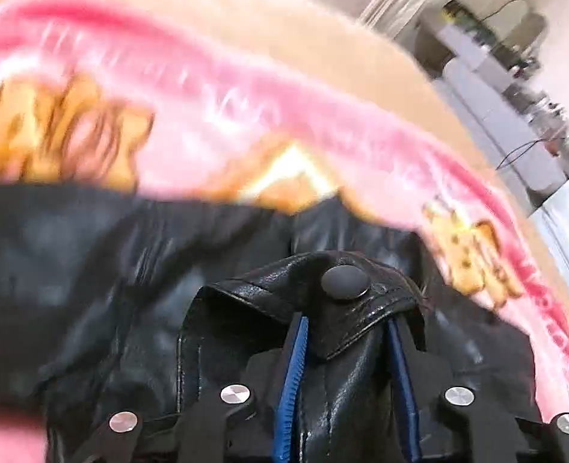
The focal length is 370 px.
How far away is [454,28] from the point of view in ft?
6.834

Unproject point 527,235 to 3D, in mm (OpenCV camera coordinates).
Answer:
(565, 8, 735)

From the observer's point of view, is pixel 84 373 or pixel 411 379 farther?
pixel 84 373

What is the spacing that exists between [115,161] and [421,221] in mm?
402

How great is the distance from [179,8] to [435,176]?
2.002 ft

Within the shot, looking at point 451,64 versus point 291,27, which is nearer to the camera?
point 291,27

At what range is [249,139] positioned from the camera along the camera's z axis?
1.426ft

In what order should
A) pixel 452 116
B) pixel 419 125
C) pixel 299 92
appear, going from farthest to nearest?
pixel 452 116, pixel 419 125, pixel 299 92

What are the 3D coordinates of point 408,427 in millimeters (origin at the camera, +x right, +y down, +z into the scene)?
(25, 43, 69)

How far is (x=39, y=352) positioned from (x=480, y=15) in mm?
3268

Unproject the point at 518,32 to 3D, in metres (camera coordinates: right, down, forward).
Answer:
(1.626, -1.473, 2.002)

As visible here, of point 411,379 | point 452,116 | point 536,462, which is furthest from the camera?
point 452,116

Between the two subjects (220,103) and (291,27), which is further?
(291,27)

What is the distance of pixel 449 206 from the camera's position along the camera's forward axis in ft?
1.904

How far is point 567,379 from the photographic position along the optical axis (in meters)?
0.425

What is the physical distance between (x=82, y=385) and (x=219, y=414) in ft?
0.470

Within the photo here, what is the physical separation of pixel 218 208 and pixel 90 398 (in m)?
0.179

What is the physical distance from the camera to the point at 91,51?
0.381 metres

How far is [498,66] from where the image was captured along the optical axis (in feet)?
5.983

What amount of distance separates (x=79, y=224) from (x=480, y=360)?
1.253ft

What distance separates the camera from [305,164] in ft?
1.491

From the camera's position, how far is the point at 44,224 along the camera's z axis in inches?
8.58

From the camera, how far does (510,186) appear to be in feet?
4.844
